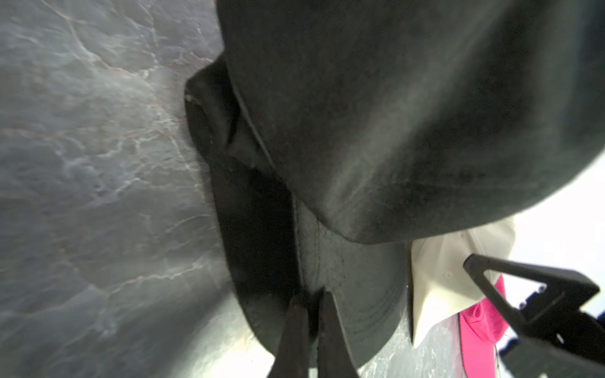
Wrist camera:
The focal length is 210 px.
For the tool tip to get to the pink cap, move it 0.307 m right, 0.277 m down and 0.161 m forward.
